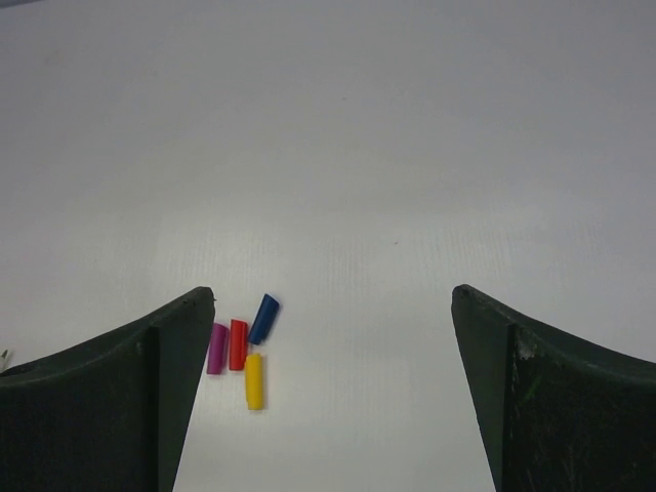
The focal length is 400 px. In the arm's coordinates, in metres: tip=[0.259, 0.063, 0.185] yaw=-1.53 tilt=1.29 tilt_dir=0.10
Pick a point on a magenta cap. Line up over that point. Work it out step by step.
Magenta cap: pixel (217, 349)
Where the gripper would land: (382, 356)
Offset right in the image ~ -0.133 m
Offset up in the image ~ 0.009 m
Image right, in the arm's axes = (cos(yaw), sin(yaw)) = (cos(-1.53), sin(-1.53)) = (0.041, -0.999)
Image up, in the arm's axes = (-sin(yaw), cos(yaw)) = (0.999, 0.041)
Move = offset right * image right + offset up * image up = -0.133 * (0.041, -0.999) + 0.009 * (0.999, 0.041) = (0.004, 0.133) m
New position = tip + move = (0.259, 0.063) + (0.004, 0.133) = (0.263, 0.196) m
Distance to move = sqrt(0.004**2 + 0.133**2) = 0.133 m
Already lined up (within 0.02 m)? 0.133 >= 0.02, so no
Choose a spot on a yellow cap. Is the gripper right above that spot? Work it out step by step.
Yellow cap: pixel (253, 361)
Where the gripper would land: (382, 356)
Offset right in the image ~ -0.100 m
Offset up in the image ~ -0.001 m
Image right, in the arm's axes = (cos(yaw), sin(yaw)) = (cos(-1.53), sin(-1.53)) = (0.041, -0.999)
Image up, in the arm's axes = (-sin(yaw), cos(yaw)) = (0.999, 0.041)
Move = offset right * image right + offset up * image up = -0.100 * (0.041, -0.999) + (-0.001) * (0.999, 0.041) = (-0.005, 0.100) m
New position = tip + move = (0.259, 0.063) + (-0.005, 0.100) = (0.254, 0.163) m
Distance to move = sqrt((-0.005)**2 + 0.100**2) = 0.100 m
Lined up (within 0.02 m)? 0.100 >= 0.02, so no
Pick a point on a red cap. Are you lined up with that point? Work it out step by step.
Red cap: pixel (238, 327)
Where the gripper would land: (382, 356)
Offset right in the image ~ -0.115 m
Offset up in the image ~ 0.027 m
Image right, in the arm's axes = (cos(yaw), sin(yaw)) = (cos(-1.53), sin(-1.53)) = (0.041, -0.999)
Image up, in the arm's axes = (-sin(yaw), cos(yaw)) = (0.999, 0.041)
Move = offset right * image right + offset up * image up = -0.115 * (0.041, -0.999) + 0.027 * (0.999, 0.041) = (0.022, 0.116) m
New position = tip + move = (0.259, 0.063) + (0.022, 0.116) = (0.281, 0.179) m
Distance to move = sqrt(0.022**2 + 0.116**2) = 0.118 m
Lined up (within 0.02 m)? 0.118 >= 0.02, so no
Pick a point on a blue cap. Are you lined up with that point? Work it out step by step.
Blue cap: pixel (264, 318)
Where the gripper would land: (382, 356)
Offset right in the image ~ -0.093 m
Offset up in the image ~ 0.033 m
Image right, in the arm's axes = (cos(yaw), sin(yaw)) = (cos(-1.53), sin(-1.53)) = (0.041, -0.999)
Image up, in the arm's axes = (-sin(yaw), cos(yaw)) = (0.999, 0.041)
Move = offset right * image right + offset up * image up = -0.093 * (0.041, -0.999) + 0.033 * (0.999, 0.041) = (0.029, 0.094) m
New position = tip + move = (0.259, 0.063) + (0.029, 0.094) = (0.288, 0.157) m
Distance to move = sqrt(0.029**2 + 0.094**2) = 0.098 m
Lined up (within 0.02 m)? 0.098 >= 0.02, so no
